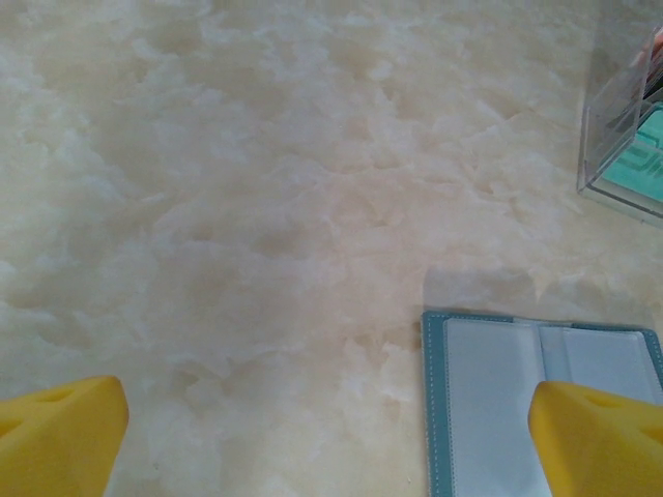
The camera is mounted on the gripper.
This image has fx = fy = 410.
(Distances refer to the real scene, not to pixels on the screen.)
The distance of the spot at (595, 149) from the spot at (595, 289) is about 12 centimeters.
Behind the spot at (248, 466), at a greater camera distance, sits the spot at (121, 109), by 7 centimeters.
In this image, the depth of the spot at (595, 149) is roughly 31 centimeters.
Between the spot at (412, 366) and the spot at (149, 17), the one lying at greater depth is the spot at (149, 17).
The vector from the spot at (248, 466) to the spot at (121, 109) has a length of 23 centimeters.
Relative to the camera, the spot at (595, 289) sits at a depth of 27 centimeters.
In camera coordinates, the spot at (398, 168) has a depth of 28 centimeters.
